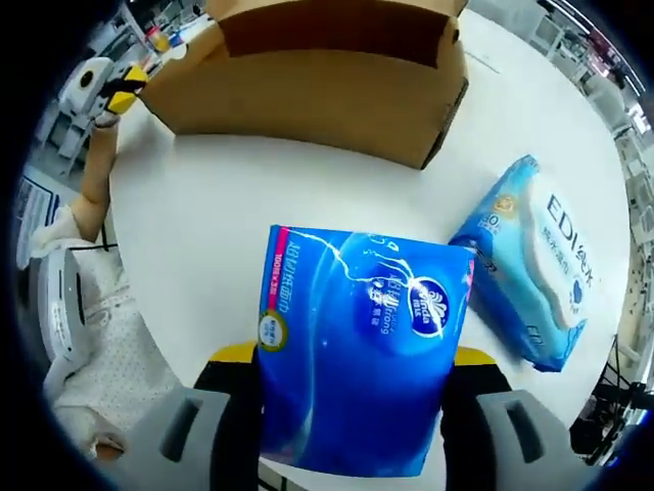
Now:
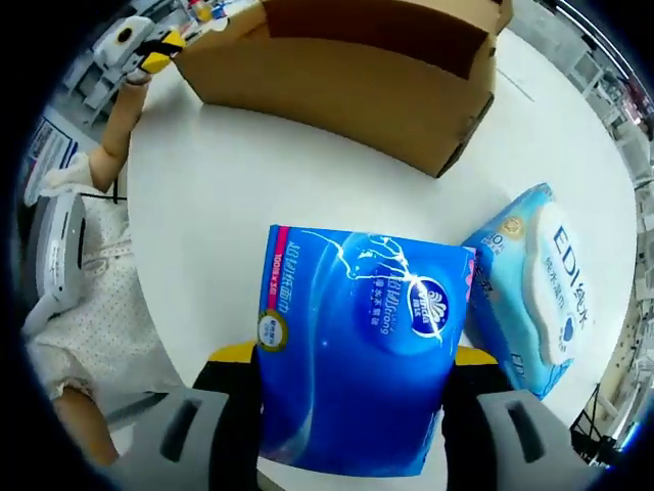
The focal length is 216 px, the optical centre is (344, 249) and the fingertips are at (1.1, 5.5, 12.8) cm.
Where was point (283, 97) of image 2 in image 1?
[252, 115]
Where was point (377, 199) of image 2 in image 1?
[365, 201]
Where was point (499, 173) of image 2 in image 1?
[482, 153]
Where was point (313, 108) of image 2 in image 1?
[283, 121]
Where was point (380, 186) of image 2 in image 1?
[365, 187]
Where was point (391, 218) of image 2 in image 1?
[381, 216]
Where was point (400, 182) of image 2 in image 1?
[384, 180]
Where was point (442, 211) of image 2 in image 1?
[432, 201]
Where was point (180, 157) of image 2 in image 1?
[161, 190]
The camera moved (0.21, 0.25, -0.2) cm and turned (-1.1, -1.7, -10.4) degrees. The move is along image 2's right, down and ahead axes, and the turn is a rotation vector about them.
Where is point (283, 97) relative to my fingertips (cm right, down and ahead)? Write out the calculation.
Same point in image 1: (252, 115)
Lens distortion: too large to triangulate
Estimated depth: about 13.7 cm
Right of the camera: about -4.9 cm
Down from the camera: about -12.3 cm
Offset = (right, down, depth) - fingertips = (-4.9, -12.3, 13.7) - (1.1, 5.5, 12.8) = (-6.0, -17.8, 0.9) cm
Between the fingers? no
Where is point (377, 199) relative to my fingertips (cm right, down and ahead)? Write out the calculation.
Same point in image 1: (365, 201)
Lens distortion: small
Without the rotation = (365, 201) rotated by (1.1, 1.7, 10.4) degrees = (380, 202)
Parallax in x = 380 - 377 = 3 px, too small to triangulate
Estimated depth: about 14.8 cm
Right of the camera = (x - centre x) * depth / focal length = (377 - 344) * 14.8 / 216 = 2.3 cm
Down from the camera = (y - centre y) * depth / focal length = (199 - 249) * 14.8 / 216 = -3.4 cm
Offset = (right, down, depth) - fingertips = (2.3, -3.4, 14.8) - (1.1, 5.5, 12.8) = (1.2, -8.9, 2.0) cm
Between the fingers? no
